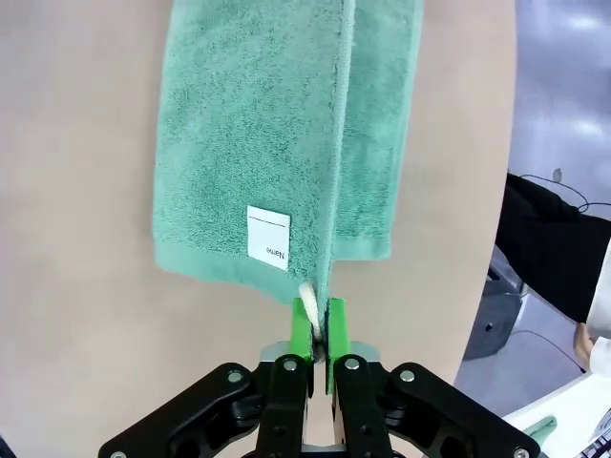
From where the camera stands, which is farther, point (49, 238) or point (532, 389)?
point (532, 389)

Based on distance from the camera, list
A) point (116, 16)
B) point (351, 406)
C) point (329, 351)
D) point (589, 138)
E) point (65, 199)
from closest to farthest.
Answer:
1. point (351, 406)
2. point (329, 351)
3. point (116, 16)
4. point (65, 199)
5. point (589, 138)

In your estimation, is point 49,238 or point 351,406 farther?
point 49,238

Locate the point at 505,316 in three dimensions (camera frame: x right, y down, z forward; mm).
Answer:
(692, 280, 1046)

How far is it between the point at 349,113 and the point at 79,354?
0.31m

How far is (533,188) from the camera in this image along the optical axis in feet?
2.75

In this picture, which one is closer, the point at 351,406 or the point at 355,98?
the point at 351,406

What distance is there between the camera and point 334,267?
0.912 ft

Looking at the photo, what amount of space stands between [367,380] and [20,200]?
10.70 inches

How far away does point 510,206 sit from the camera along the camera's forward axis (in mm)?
862

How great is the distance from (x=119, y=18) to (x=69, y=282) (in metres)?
0.20

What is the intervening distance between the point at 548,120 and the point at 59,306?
6.122ft

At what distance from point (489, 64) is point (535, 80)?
4.775 feet

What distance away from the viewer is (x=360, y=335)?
1.012 feet

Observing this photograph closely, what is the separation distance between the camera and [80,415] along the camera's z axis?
27.3cm

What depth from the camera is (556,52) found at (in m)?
1.22

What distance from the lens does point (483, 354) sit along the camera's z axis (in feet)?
3.56

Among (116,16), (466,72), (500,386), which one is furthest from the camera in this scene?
(500,386)

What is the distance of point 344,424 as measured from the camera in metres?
0.08

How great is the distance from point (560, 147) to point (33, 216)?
1970mm

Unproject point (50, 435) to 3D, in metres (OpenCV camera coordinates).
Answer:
(-0.303, 0.236, 0.274)

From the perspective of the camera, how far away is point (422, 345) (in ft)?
1.09

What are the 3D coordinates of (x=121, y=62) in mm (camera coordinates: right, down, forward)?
(-127, -119, 191)
